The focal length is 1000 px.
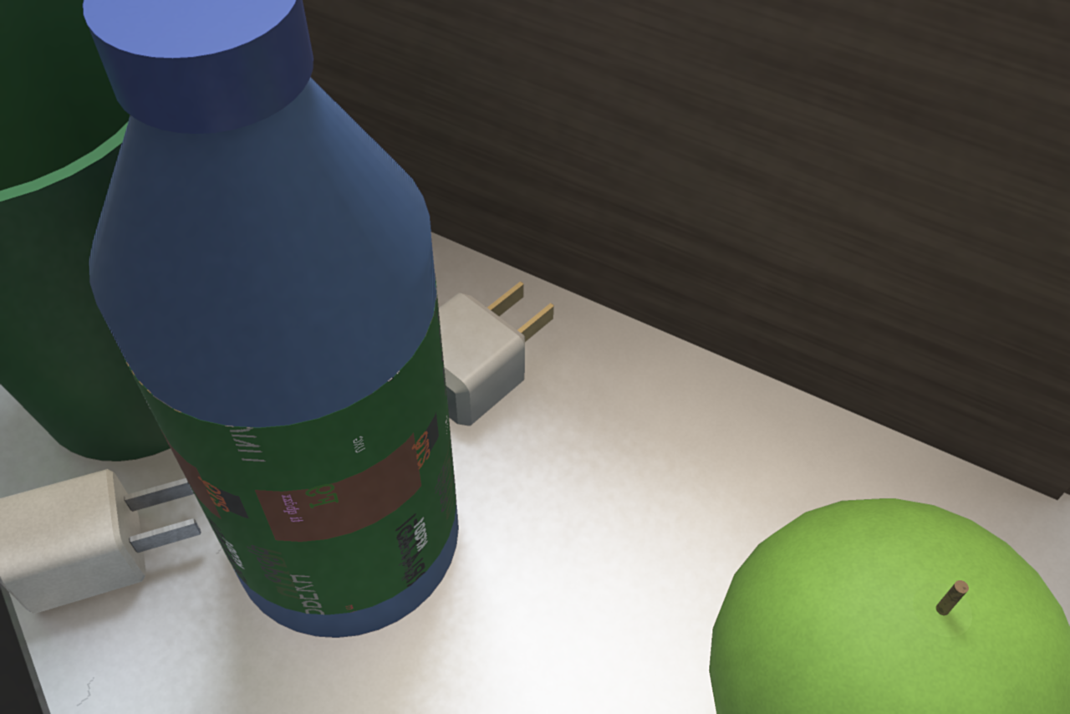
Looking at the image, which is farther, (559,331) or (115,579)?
(559,331)

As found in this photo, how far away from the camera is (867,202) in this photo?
243 millimetres

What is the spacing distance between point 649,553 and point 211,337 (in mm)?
149

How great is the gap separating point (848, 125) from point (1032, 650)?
0.388 feet

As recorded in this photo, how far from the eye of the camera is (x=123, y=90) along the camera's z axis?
0.467 feet

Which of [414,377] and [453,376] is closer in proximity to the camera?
[414,377]

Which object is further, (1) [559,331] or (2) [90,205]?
(1) [559,331]

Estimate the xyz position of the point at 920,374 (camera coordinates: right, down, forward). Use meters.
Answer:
(0.106, 0.005, 0.275)

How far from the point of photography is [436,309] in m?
0.198

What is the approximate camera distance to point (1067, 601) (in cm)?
26.5

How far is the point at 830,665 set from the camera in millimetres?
188

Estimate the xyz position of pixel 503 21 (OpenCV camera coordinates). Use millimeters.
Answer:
(-8, -87, 260)

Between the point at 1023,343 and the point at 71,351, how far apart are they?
0.760 feet

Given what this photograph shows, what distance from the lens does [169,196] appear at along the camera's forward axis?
15.3 centimetres

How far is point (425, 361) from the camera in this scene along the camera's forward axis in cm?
19.5

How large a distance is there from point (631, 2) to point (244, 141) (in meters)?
0.121

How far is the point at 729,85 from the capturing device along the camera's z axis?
0.784 feet
